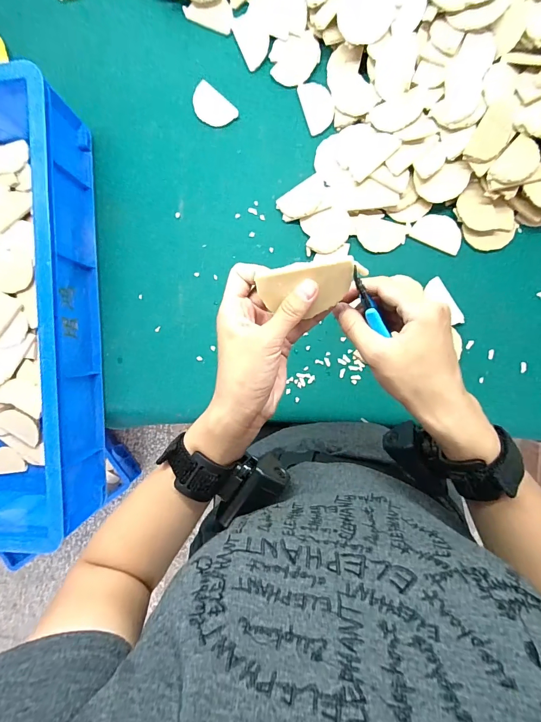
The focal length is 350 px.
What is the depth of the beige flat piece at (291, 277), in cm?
25.5
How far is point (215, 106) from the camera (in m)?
0.503
